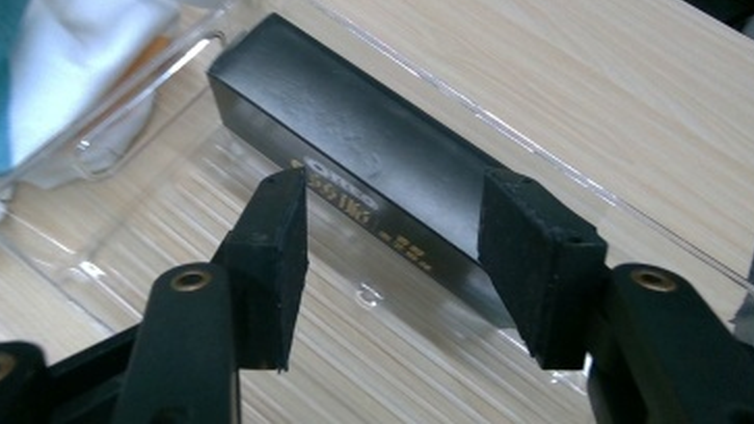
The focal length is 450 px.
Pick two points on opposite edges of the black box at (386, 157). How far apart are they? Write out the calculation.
Actual span ≈ 6.3 cm
Edges: (347, 213), (420, 112)
Span in pixels = sqrt((420 - 347)^2 + (213 - 112)^2) = 125 px
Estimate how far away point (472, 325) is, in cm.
23.3
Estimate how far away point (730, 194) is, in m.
0.292
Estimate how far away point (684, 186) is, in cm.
29.0
